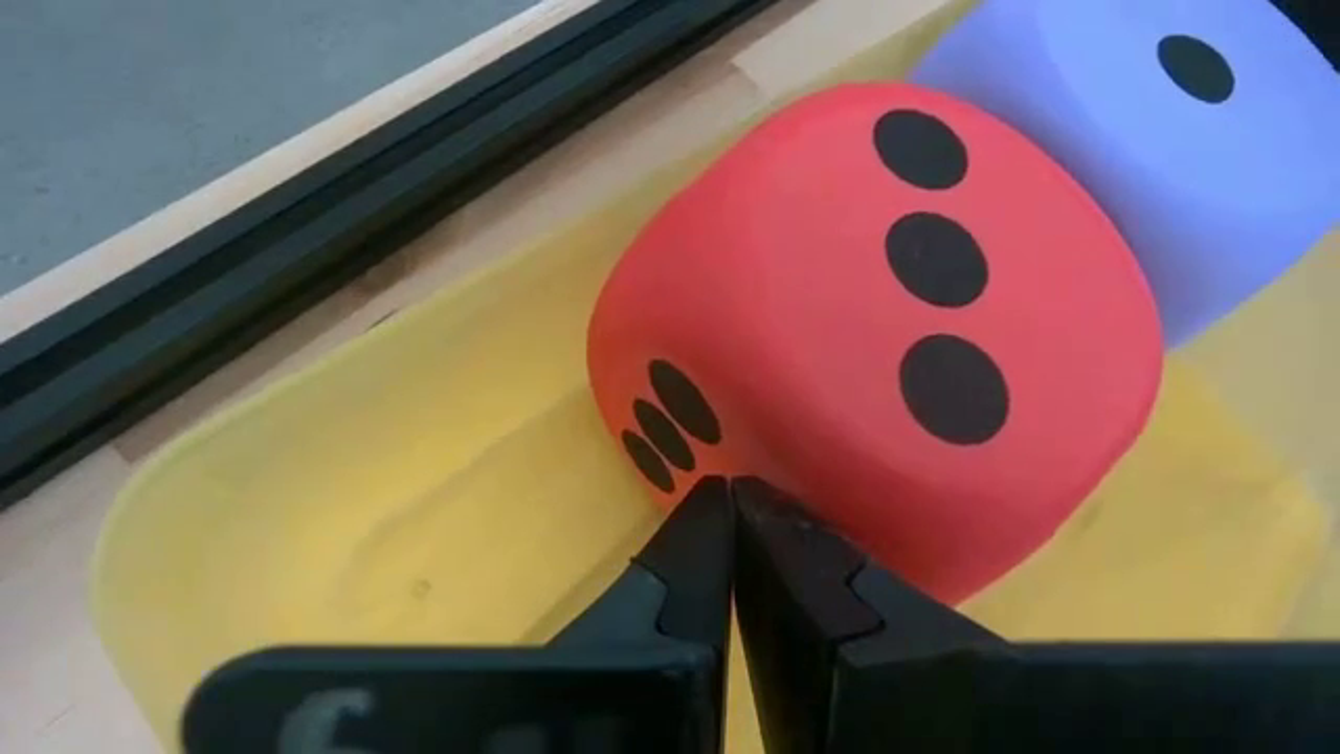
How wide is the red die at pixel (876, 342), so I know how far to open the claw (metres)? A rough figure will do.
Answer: It's about 0.07 metres across.
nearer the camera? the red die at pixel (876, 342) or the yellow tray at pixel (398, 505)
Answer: Pretty sure it's the red die.
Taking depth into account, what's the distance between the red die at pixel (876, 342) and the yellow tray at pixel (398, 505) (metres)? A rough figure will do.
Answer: approx 0.11 metres
